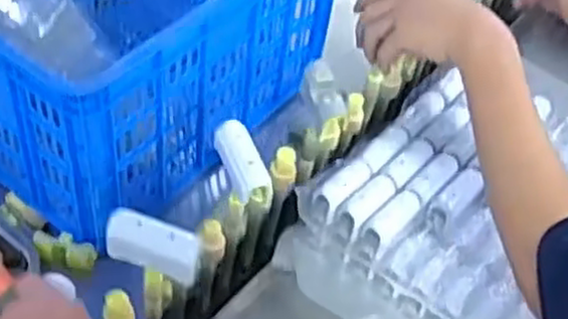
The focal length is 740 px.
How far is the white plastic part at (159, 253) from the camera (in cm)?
60.0
